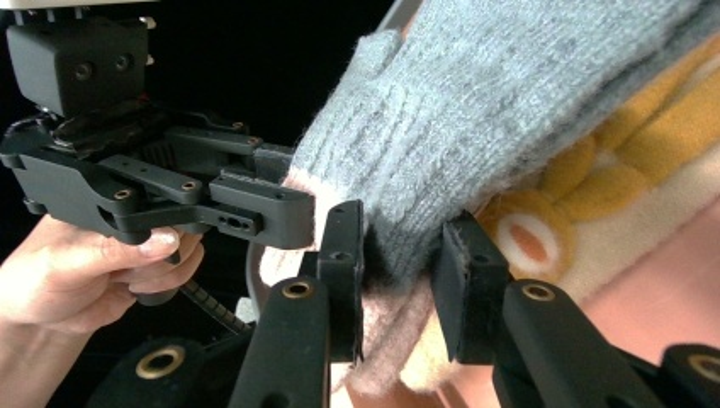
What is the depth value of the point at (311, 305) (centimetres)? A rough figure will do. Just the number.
6

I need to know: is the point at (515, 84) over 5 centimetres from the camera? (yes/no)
yes

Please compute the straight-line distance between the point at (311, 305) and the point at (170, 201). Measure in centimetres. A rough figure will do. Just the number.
10

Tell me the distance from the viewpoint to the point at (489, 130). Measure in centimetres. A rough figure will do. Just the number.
9

